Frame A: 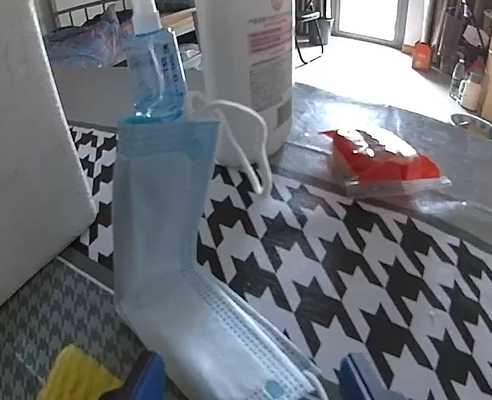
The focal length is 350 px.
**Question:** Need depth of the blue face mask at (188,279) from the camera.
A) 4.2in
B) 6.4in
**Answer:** B

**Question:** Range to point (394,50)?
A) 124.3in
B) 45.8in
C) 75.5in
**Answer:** A

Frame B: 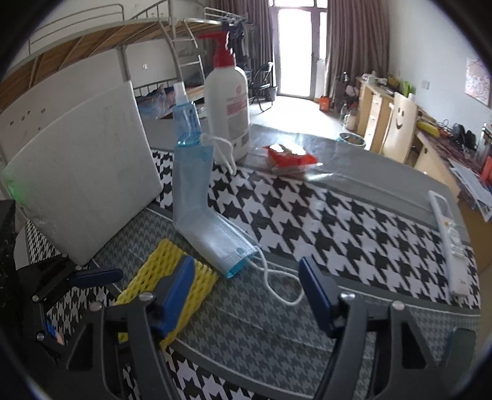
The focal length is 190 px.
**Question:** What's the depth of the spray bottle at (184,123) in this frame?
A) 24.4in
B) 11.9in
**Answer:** B

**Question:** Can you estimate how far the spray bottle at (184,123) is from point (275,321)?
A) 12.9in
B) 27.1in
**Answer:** A

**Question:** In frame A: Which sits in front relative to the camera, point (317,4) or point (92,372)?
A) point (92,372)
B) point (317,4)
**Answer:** A

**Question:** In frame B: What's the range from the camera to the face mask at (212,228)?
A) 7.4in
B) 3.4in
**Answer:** A

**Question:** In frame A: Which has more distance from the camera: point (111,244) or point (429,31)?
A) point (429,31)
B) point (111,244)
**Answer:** A

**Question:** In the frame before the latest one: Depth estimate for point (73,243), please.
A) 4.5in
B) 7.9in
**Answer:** B

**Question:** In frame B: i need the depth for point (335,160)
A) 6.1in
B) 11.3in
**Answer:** B

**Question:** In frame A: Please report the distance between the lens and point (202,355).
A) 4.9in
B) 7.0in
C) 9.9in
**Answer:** A

